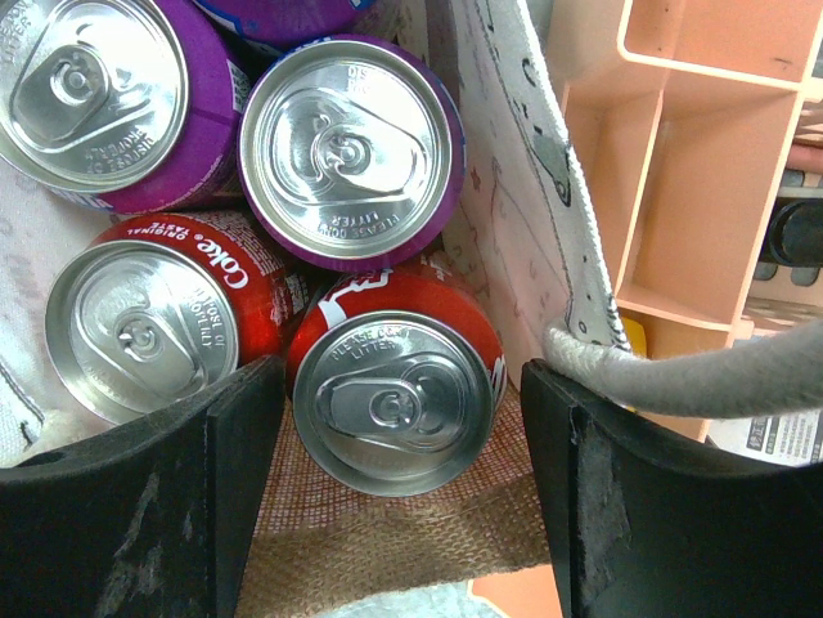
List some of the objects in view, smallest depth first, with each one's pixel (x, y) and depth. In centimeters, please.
1. white rope handle: [781, 374], 5.9 cm
2. purple soda can: [117, 106], 12.4 cm
3. red soda can: [397, 376], 12.7 cm
4. purple soda can: [351, 151], 12.9 cm
5. red soda can: [160, 309], 13.2 cm
6. black cylindrical object: [794, 238], 19.5 cm
7. orange plastic organizer: [683, 116], 21.3 cm

